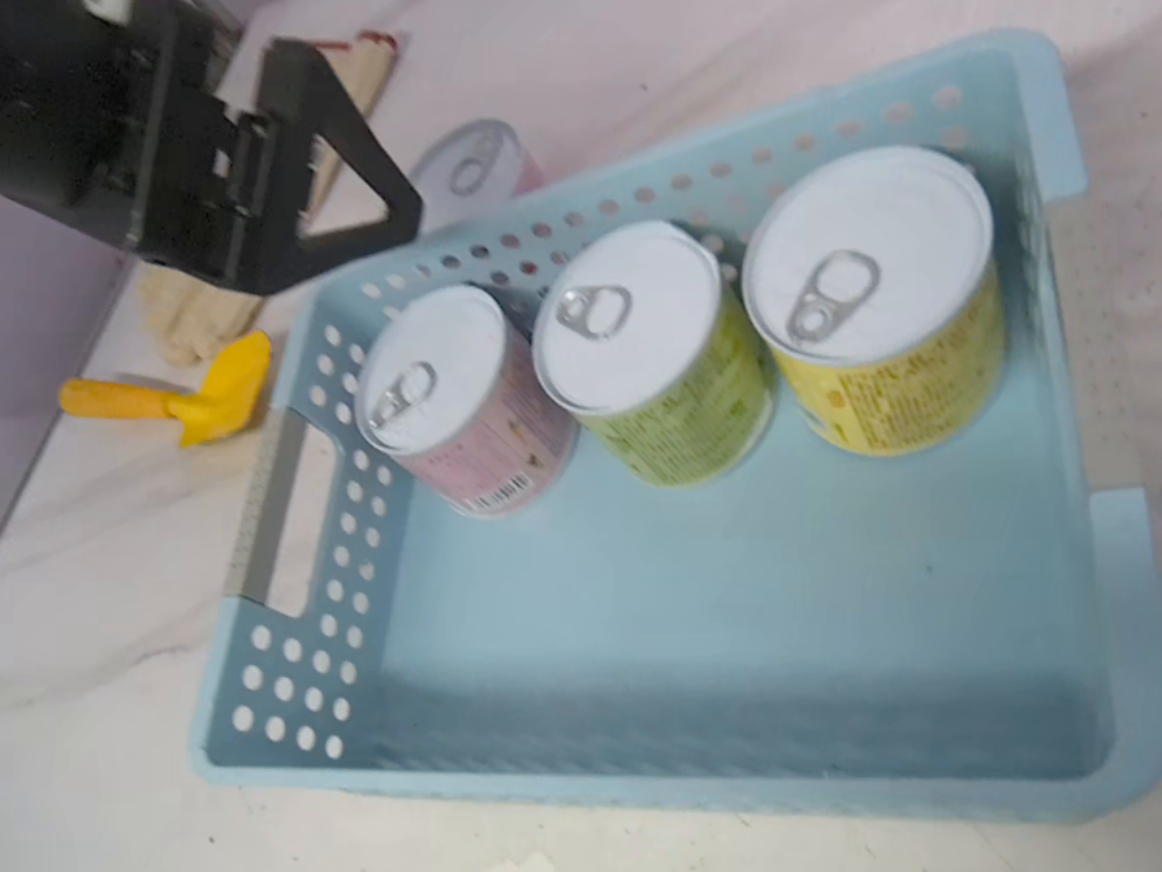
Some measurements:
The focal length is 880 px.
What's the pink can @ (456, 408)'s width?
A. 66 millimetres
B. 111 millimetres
A
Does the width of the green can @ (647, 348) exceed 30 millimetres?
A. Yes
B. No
A
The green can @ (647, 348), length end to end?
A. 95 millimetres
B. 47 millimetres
A
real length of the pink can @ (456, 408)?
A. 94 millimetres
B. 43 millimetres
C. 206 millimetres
A
